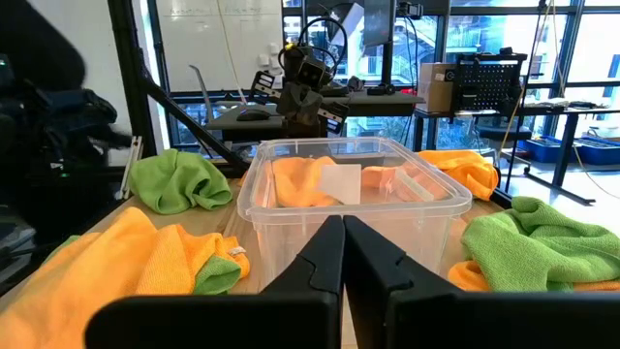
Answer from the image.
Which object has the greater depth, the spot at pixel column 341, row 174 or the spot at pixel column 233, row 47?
the spot at pixel column 233, row 47
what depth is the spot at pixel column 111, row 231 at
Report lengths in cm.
37.1 cm
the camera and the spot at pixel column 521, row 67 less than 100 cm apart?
no
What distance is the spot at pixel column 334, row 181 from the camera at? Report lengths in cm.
46.4 cm
